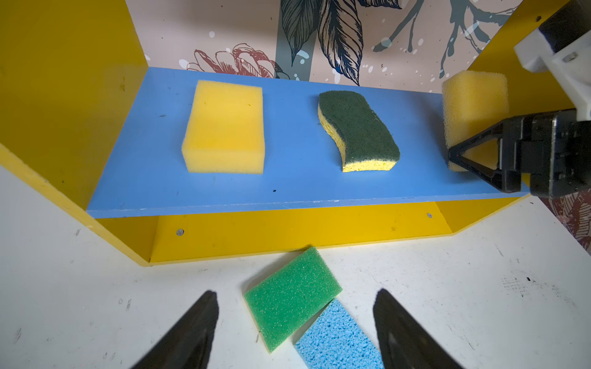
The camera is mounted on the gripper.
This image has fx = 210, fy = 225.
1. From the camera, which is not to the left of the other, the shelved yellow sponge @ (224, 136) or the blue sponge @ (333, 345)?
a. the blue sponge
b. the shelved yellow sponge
a.
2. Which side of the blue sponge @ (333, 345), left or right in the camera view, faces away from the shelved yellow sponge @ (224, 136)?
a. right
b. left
a.
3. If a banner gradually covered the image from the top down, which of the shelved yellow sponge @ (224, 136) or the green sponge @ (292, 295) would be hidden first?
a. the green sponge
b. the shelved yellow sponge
b.
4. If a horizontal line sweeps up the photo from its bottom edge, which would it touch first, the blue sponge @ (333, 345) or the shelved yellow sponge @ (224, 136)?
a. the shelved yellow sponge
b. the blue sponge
b.
